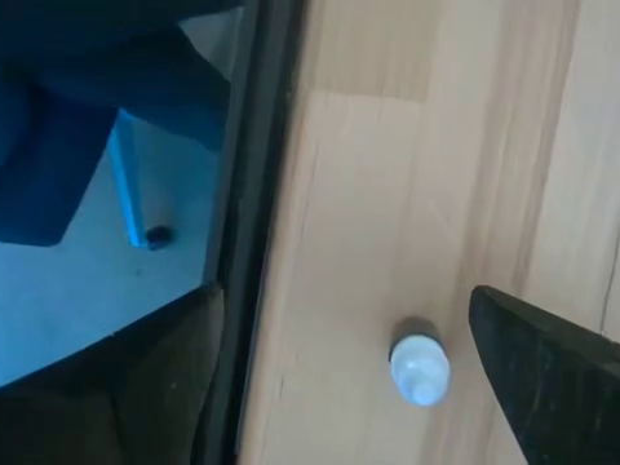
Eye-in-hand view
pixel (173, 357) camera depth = 0.074 m
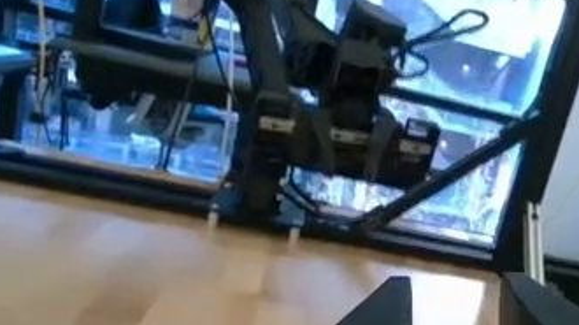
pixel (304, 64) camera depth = 0.680 m
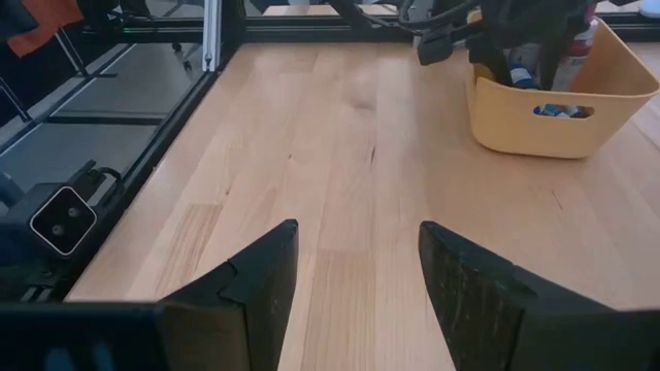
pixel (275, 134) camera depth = 0.383 m
